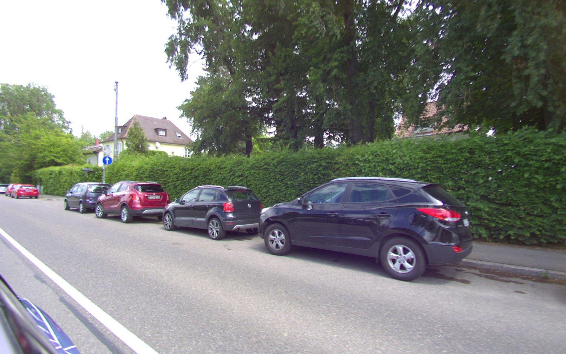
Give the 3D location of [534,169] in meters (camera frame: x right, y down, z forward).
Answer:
(5.64, -0.14, 6.49)

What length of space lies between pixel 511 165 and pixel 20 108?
273 ft

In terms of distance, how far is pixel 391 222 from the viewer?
4.82 meters

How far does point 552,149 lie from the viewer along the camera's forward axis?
20.3 feet

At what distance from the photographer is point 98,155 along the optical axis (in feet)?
181

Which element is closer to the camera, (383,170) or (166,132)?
(383,170)

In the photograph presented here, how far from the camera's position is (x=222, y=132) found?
2425cm

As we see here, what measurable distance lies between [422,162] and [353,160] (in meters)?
2.09

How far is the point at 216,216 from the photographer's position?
317 inches

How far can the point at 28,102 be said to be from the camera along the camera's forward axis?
191 feet

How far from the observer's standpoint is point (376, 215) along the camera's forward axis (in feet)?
16.5

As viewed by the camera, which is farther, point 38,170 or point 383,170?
point 38,170

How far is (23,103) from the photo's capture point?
59.6 metres

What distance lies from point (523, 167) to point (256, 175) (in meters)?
8.48

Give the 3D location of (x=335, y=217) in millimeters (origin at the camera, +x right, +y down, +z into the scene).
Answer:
(1061, 741, 5444)

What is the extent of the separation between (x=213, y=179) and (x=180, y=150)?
35045 mm

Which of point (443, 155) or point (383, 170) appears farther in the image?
point (383, 170)

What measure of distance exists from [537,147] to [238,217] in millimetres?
7151

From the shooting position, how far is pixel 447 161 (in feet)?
24.9

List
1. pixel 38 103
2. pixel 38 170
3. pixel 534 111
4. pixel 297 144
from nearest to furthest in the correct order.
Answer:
pixel 297 144 < pixel 534 111 < pixel 38 170 < pixel 38 103

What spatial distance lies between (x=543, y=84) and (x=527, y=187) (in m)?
2.44

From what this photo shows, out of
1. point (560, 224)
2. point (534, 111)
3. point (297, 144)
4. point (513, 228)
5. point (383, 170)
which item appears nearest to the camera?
point (560, 224)

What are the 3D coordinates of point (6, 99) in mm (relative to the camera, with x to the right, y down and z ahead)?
(-52046, -14184, 56327)
